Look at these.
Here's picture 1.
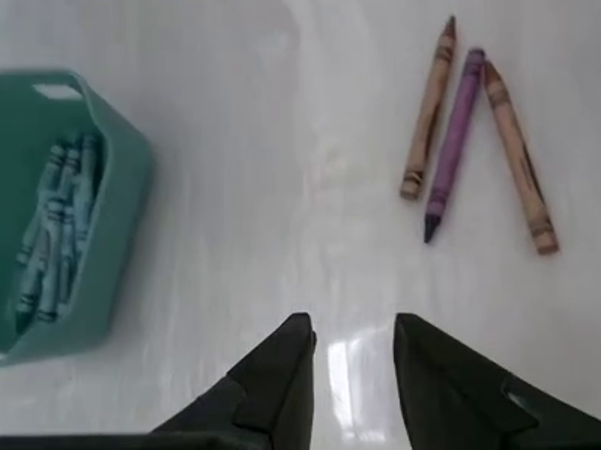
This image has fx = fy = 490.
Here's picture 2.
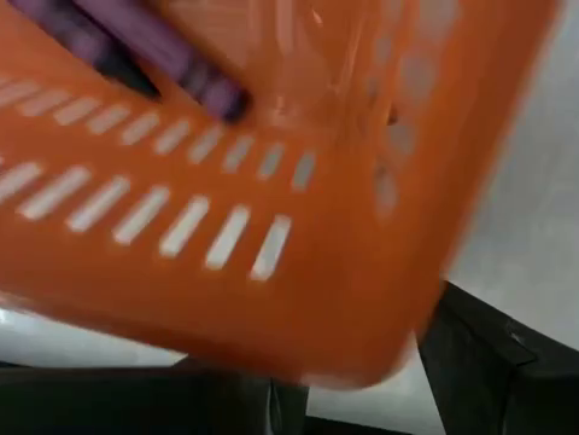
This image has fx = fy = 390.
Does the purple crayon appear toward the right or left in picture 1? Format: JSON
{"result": "right"}
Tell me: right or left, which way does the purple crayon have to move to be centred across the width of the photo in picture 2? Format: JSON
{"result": "right"}
